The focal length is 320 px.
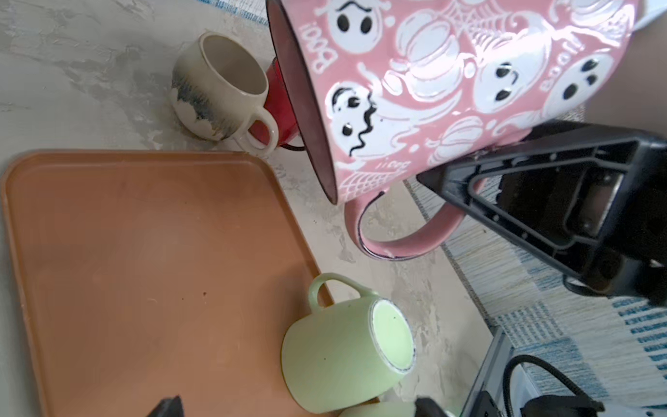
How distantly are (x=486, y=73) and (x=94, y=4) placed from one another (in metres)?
0.450

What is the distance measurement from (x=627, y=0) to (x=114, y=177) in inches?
13.26

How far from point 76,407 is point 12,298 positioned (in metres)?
0.078

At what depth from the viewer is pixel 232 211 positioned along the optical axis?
35.0 cm

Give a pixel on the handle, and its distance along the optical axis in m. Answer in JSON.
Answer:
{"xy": [405, 241], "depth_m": 0.179}

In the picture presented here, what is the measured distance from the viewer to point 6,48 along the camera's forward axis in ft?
0.842

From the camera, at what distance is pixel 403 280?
539 mm

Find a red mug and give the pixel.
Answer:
[280,120]

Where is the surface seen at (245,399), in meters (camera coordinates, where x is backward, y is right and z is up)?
(-0.269, -0.075, -0.149)

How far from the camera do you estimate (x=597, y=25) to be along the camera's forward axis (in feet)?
0.397

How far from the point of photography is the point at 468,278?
0.743 metres

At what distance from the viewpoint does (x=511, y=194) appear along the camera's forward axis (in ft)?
0.630

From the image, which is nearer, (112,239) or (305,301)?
(112,239)

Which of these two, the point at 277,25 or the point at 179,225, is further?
the point at 179,225

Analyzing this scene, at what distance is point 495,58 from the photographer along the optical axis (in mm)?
116

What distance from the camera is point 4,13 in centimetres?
26.9

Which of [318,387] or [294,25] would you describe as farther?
[318,387]

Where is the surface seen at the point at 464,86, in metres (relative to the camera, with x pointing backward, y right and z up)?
(-0.117, 0.044, 0.040)

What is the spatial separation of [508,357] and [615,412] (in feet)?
1.042
